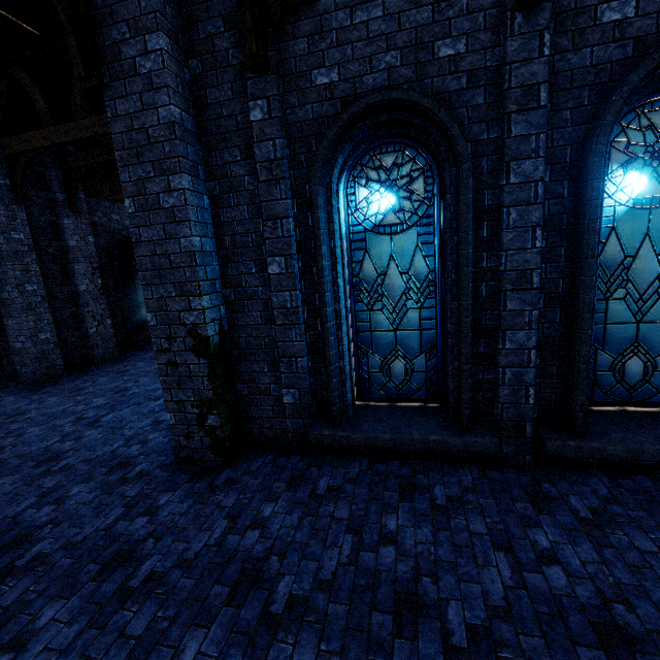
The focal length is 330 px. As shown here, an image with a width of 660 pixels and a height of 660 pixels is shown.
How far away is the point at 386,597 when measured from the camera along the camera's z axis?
2904 mm

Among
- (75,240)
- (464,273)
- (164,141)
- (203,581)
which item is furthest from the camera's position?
(75,240)

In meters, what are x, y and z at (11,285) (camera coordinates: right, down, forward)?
(-9.06, -1.28, 9.40)

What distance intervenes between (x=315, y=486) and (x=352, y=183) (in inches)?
164

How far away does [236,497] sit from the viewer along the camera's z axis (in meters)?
4.34

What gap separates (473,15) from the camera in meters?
3.55

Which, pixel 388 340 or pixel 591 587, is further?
pixel 388 340

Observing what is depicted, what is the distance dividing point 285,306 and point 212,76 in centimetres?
312

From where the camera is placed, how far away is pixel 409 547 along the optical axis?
3.39 meters

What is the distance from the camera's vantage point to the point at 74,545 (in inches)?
149

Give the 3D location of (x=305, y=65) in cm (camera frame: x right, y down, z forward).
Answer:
(-30, -323, 403)

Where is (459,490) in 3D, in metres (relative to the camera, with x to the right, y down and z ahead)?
(1.62, 2.01, 4.13)

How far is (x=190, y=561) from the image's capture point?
3.44 m

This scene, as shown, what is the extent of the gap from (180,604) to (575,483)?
4.57 meters

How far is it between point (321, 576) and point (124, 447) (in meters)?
4.53

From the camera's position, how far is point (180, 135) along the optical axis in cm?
414

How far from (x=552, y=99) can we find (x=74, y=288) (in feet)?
44.6

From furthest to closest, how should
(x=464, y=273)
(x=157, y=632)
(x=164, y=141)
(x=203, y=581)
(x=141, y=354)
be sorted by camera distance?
(x=141, y=354) → (x=164, y=141) → (x=464, y=273) → (x=203, y=581) → (x=157, y=632)

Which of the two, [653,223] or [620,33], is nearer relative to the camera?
[620,33]

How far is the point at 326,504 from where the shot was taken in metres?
4.07

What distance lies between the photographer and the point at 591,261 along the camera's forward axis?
3.56 meters

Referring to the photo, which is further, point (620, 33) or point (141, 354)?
point (141, 354)

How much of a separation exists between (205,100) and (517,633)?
21.3ft
